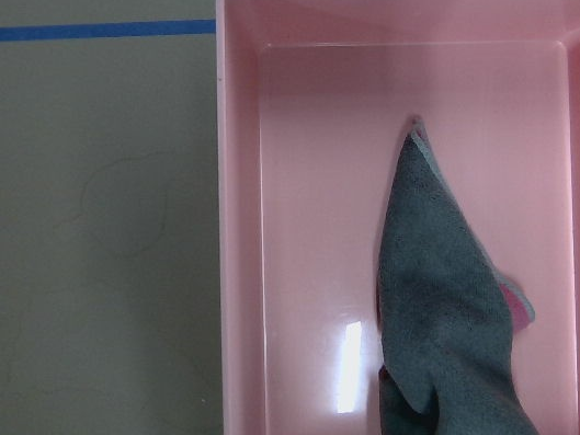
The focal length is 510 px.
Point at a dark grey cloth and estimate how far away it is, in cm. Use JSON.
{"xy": [448, 304], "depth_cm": 32.4}
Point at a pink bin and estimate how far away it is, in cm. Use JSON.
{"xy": [240, 237], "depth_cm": 29.3}
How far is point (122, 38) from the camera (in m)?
0.365
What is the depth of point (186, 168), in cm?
36.4
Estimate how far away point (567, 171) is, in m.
0.363
